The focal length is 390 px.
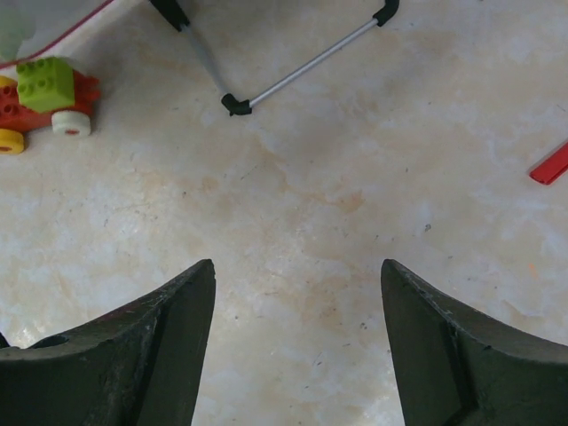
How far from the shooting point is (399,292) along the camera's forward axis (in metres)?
0.121

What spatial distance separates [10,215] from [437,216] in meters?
0.351

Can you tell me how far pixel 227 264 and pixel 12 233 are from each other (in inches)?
7.61

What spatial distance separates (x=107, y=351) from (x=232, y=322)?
0.224 metres

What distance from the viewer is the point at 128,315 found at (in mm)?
93

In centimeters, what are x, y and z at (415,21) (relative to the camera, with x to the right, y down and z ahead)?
(10.2, -14.8, 29.1)

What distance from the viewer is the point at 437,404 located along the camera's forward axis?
0.085 metres

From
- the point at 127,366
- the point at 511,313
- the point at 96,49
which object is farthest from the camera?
the point at 96,49

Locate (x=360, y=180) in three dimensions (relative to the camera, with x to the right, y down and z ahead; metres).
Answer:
(0.057, -0.024, 0.282)

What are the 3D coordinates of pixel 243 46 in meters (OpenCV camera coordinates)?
(-0.033, -0.137, 0.318)

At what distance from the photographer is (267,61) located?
31.2 centimetres

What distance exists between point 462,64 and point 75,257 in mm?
340

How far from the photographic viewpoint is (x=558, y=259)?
246mm

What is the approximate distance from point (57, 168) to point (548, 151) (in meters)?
0.388

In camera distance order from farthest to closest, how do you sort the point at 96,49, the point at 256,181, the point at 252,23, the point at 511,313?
the point at 96,49, the point at 252,23, the point at 256,181, the point at 511,313

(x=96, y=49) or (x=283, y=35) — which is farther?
(x=96, y=49)

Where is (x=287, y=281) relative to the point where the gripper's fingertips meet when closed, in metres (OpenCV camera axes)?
(-0.003, 0.029, 0.134)

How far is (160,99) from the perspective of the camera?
327 mm

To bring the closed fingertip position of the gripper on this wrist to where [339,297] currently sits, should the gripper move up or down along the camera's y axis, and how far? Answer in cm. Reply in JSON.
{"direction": "down", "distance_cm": 3.9}

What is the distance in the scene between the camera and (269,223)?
292 mm

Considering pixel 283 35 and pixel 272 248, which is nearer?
pixel 272 248

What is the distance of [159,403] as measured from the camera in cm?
9.1

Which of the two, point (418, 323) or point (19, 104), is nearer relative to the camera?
point (418, 323)

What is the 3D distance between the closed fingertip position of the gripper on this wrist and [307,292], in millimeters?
135

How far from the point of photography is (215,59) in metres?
0.322

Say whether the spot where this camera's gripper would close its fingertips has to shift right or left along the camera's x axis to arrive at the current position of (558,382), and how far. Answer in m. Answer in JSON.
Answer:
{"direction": "right", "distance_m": 0.027}

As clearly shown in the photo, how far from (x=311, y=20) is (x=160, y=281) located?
240mm
